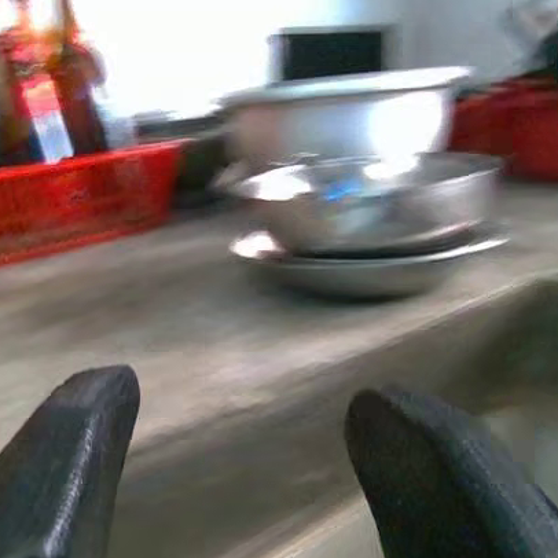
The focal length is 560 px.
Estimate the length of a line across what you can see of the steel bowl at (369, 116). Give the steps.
Actual span ≈ 21.6 cm
Endpoints: (230, 132), (451, 107)
Span in pixels = sqrt((451 - 230)^2 + (132 - 107)^2) = 222 px
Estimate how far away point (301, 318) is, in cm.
32.5
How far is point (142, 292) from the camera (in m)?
0.401
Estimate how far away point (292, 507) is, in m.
0.289
